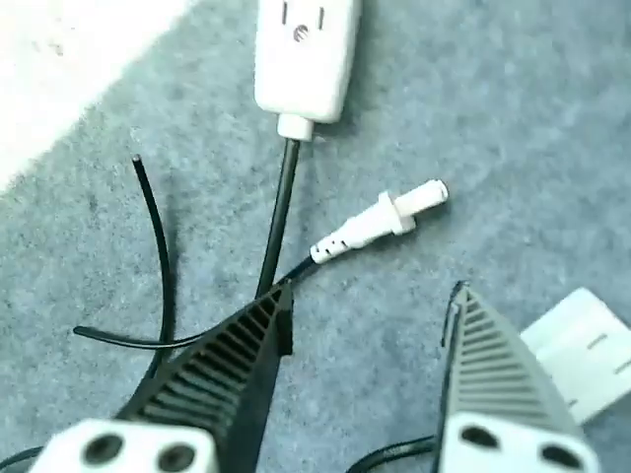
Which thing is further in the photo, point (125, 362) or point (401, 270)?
point (125, 362)

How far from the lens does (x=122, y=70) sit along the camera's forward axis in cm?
17.9

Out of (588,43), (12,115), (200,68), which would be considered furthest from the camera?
(12,115)

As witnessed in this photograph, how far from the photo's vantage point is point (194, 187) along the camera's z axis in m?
0.184

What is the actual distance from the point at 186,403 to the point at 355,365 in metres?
0.111

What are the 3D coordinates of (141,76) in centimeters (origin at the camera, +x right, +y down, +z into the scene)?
(-6.9, -6.4, 17.8)

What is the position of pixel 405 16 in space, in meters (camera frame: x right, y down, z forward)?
(0.031, -0.076, 0.153)

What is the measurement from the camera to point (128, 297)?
202mm

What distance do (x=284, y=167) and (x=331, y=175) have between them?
21 millimetres

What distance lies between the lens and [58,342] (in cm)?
21.6

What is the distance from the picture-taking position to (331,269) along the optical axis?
0.179 m

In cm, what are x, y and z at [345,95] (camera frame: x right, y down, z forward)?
(1.0, -4.8, 15.1)

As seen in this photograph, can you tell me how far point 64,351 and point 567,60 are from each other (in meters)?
0.244

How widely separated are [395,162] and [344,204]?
2.5 centimetres

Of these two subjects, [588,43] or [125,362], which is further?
[125,362]

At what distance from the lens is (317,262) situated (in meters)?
0.169

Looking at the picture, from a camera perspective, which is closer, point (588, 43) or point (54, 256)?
point (588, 43)

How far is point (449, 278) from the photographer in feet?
0.558

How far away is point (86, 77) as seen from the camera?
184mm

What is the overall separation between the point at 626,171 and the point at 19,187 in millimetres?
244

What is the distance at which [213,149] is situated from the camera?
178 millimetres

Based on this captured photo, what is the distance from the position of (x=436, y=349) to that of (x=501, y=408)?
0.098 meters

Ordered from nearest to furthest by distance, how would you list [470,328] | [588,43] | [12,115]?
[470,328], [588,43], [12,115]
